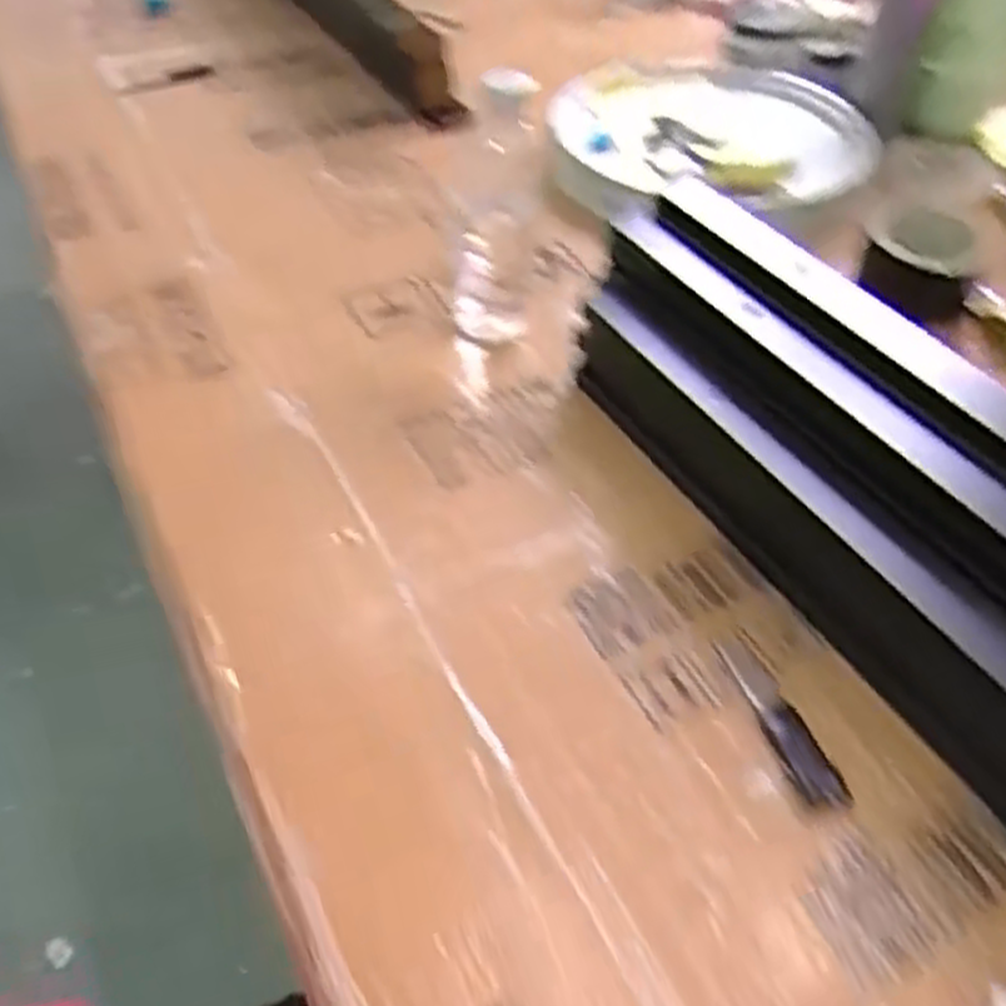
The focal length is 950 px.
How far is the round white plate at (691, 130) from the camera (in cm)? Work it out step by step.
Edge pixels: (553, 159), (880, 138)
Real span parallel to the image plane ≈ 29.7 cm
Span in the image = √((880 - 553)² + (159 - 138)²) = 328 px
Distance from the camera = focal length · real span / span in the image = 950 · 29.7 / 328 = 86.0 cm
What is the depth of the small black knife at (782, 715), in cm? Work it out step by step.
Edge pixels: (723, 640), (835, 809)
Real span parallel to the image plane ≈ 10.6 cm
Span in the image = √((835 - 723)² + (809 - 640)²) = 203 px
Distance from the camera = focal length · real span / span in the image = 950 · 10.6 / 203 = 49.6 cm
